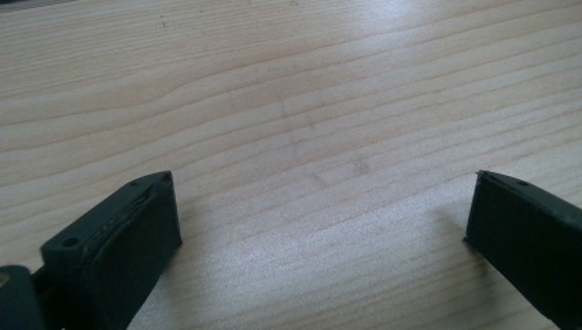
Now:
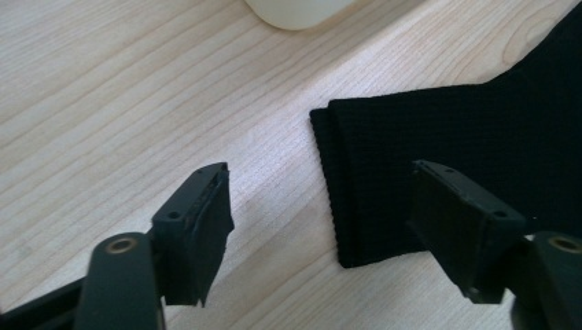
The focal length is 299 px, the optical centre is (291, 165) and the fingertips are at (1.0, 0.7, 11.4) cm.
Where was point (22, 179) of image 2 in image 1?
[363, 95]
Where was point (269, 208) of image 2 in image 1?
out of view
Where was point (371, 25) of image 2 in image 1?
out of view
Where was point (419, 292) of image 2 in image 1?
out of view
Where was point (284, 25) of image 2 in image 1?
out of view
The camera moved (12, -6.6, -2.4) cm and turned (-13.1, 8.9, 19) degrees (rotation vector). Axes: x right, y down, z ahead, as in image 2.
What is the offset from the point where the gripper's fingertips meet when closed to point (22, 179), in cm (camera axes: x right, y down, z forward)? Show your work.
Same point in image 1: (363, 95)
Lens distortion: small
Without the rotation = (363, 95) rotated by (13.1, -8.9, -19) degrees = (280, 7)
Parallax in x = 280 - 22 = 258 px
Pixels from centre = 280 - 291 = -11 px
Depth = (focal length * move right - pixels from centre * move ahead) / parallax = (299 * 12 - (-11) * (-2.4)) / 258 = (3588 - 26.4) / 258 = 3561.6 / 258 = 13.8 cm
Right of the camera = (x - centre x) * depth / focal length = (22 - 291) * 13.8 / 299 = -12.4 cm
Down from the camera = (y - centre y) * depth / focal length = (179 - 165) * 13.8 / 299 = 0.6 cm
Offset = (right, down, depth) - fingertips = (-12.4, 0.6, 13.8) - (1.0, 0.7, 11.4) = (-13.4, -0.1, 2.4) cm
Would closing now pinch that exact spot? no
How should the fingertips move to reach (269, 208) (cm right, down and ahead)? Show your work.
Same point in image 1: out of view, so can't triangulate
Estimated depth ≈ 13.8 cm
Right of the camera = (x - centre x) * depth / focal length = (269 - 291) * 13.8 / 299 = -1.0 cm
Down from the camera = (y - centre y) * depth / focal length = (208 - 165) * 13.8 / 299 = 2.0 cm
Offset = (right, down, depth) - fingertips = (-1.0, 2.0, 13.8) - (1.0, 0.7, 11.4) = (-2.0, 1.3, 2.4) cm
Would closing now pinch that exact spot? no
